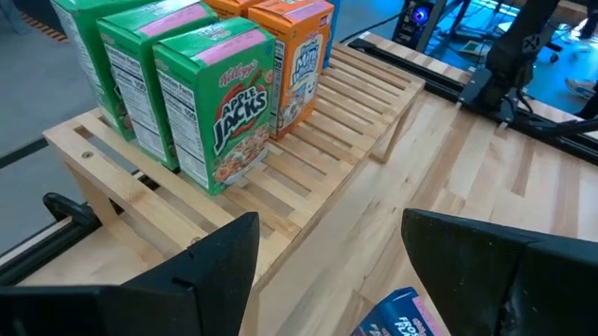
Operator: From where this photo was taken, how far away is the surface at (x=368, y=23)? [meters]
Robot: Approximately 2.78m
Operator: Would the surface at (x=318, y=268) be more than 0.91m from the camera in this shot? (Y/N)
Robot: N
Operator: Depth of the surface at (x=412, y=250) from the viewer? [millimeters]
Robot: Approximately 97mm
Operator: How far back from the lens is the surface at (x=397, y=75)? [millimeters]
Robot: Approximately 447mm
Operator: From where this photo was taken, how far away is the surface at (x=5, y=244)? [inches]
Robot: Approximately 46in
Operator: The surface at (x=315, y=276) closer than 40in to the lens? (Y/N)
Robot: Y
